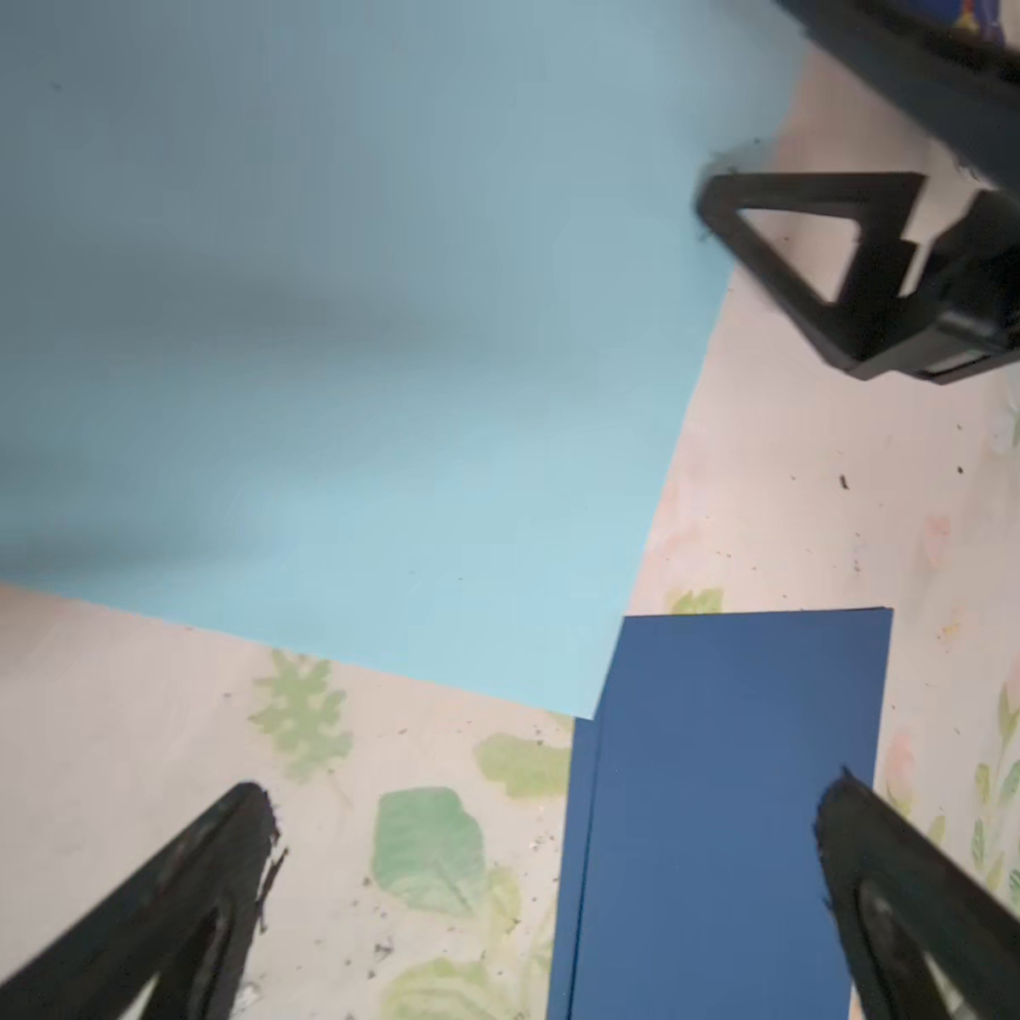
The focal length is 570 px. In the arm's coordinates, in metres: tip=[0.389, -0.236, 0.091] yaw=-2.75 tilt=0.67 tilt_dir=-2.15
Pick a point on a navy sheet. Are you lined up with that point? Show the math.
Navy sheet: pixel (726, 796)
Spot straight below the gripper: (398, 658)
Offset right in the picture ≈ 0.141 m
Offset up in the picture ≈ -0.090 m
Picture right, in the arm's axes = (cos(yaw), sin(yaw)) = (cos(-2.75), sin(-2.75)) = (-0.924, -0.382)
Picture up, in the arm's axes = (-sin(yaw), cos(yaw)) = (0.382, -0.924)
Move = offset right × picture right + offset up × picture up = 0.141 × (-0.924, -0.382) + (-0.090) × (0.382, -0.924) = (-0.165, 0.029) m
Goal = tip + move = (0.389, -0.236) + (-0.165, 0.029) = (0.224, -0.207) m
Length of the move = √((-0.165)² + 0.029²) = 0.168 m
Lined up (within 0.02 m)? 0.168 ≥ 0.02, so no
